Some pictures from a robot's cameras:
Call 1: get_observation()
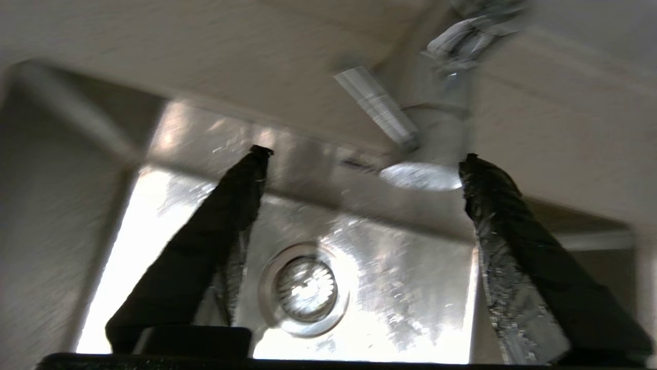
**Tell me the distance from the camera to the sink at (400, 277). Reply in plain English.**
The range from the camera to the sink at (400, 277) is 42.0 cm.

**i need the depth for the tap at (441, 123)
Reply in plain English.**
By my estimate, the tap at (441, 123) is 15.8 cm from the camera.

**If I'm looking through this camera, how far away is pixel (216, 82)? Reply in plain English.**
From the lens, pixel (216, 82) is about 22.1 cm away.

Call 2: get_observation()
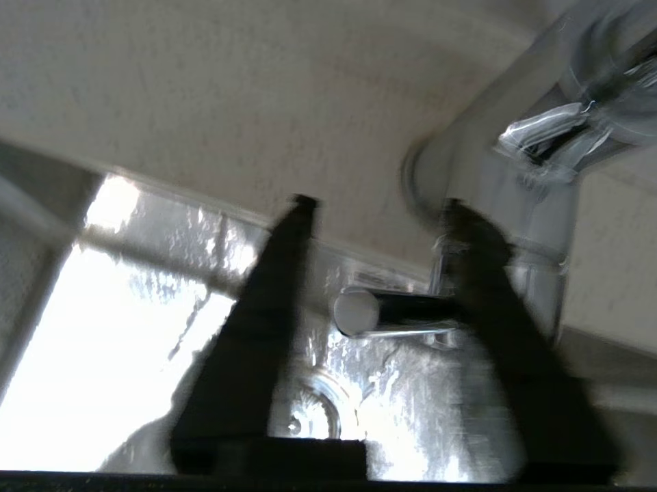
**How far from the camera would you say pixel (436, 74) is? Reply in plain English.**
Pixel (436, 74) lies at roughly 20.8 cm from the camera.

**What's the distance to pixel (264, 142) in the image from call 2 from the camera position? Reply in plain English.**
Pixel (264, 142) in the image from call 2 lies at roughly 19.4 cm from the camera.

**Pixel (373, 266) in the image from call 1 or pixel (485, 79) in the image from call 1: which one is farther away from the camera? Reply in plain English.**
Of pixel (373, 266) in the image from call 1 and pixel (485, 79) in the image from call 1, the one farther from the camera is pixel (373, 266) in the image from call 1.

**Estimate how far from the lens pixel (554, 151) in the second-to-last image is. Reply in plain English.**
Pixel (554, 151) in the second-to-last image appears at a camera distance of 25.9 cm.

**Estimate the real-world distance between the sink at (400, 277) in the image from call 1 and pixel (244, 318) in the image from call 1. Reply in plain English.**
A straight line from the sink at (400, 277) in the image from call 1 to pixel (244, 318) in the image from call 1 would be 19.2 cm long.

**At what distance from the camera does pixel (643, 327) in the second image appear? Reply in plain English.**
The scene depth at pixel (643, 327) in the second image is 20.6 cm.

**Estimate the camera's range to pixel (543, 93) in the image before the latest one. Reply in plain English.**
Relative to the camera, pixel (543, 93) in the image before the latest one sits at a depth of 25.4 cm.

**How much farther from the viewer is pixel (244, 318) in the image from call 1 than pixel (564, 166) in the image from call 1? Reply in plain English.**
The front-to-back separation from pixel (564, 166) in the image from call 1 back to pixel (244, 318) in the image from call 1 is 12.5 cm.

